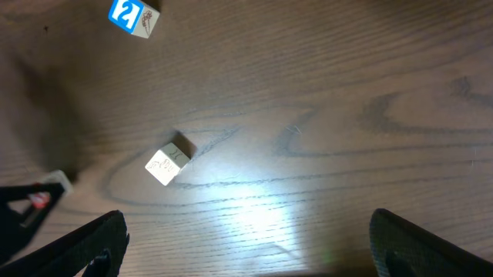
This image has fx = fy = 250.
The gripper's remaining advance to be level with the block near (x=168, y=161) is 155 millimeters.
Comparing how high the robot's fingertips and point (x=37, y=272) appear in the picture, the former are higher.
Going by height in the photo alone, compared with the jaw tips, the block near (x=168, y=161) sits higher.
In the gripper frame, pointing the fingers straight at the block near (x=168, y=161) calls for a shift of 80 millimeters left and 60 millimeters down.
